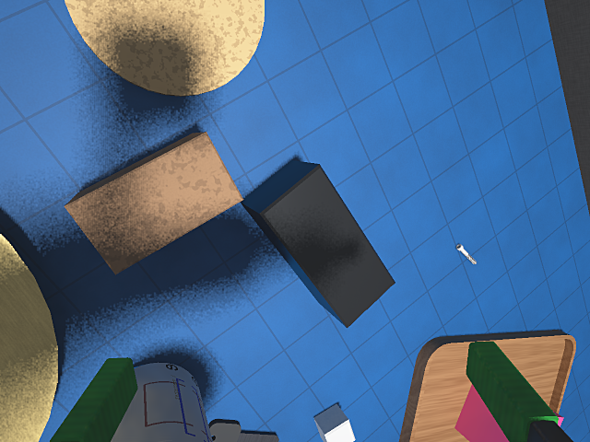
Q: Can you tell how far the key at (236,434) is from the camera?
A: 24.2 cm.
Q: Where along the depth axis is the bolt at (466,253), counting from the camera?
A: 28.8 cm.
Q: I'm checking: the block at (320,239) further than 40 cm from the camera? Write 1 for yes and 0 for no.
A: 0
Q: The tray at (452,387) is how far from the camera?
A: 31.3 cm.
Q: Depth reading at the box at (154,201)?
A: 15.8 cm.
